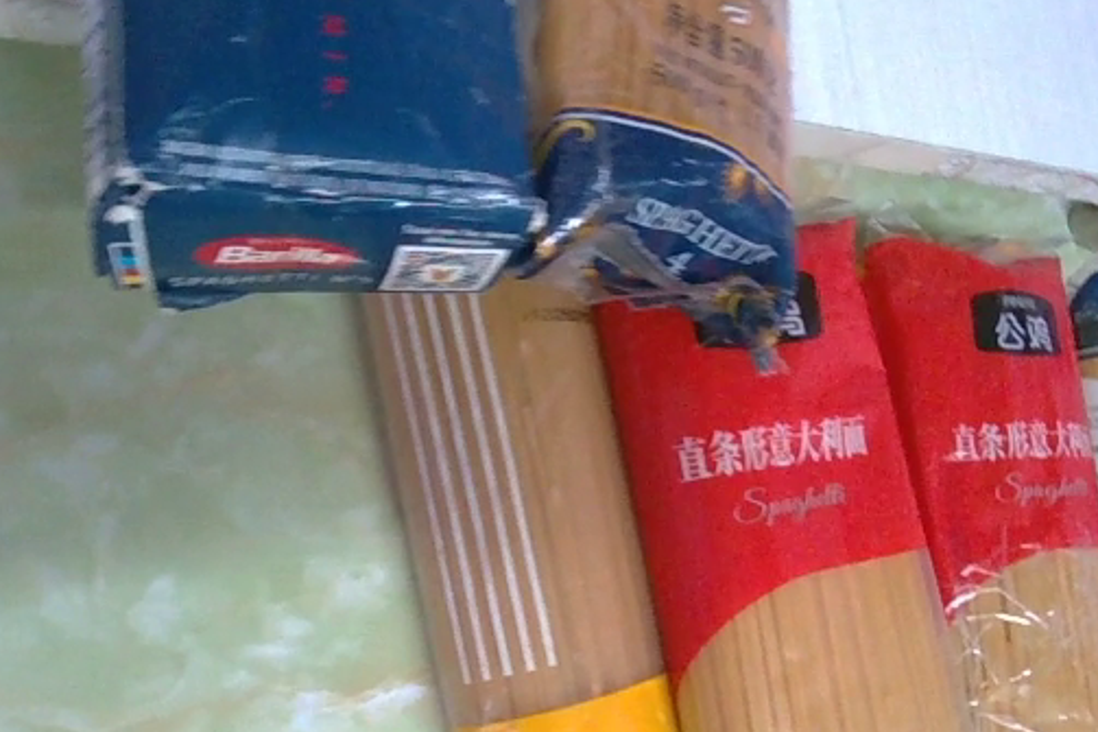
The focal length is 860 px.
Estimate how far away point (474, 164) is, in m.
0.146
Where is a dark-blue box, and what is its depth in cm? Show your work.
Position in the image: (306, 125)
Edges: (89, 136), (525, 126)
Span in pixels = √((525 - 89)² + (136 - 126)²) = 436 px
Physical span ≈ 7.1 cm
Depth = focal length · physical span / span in pixels = 860 · 7.1 / 436 = 14.0 cm
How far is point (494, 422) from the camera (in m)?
0.222
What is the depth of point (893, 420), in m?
0.256
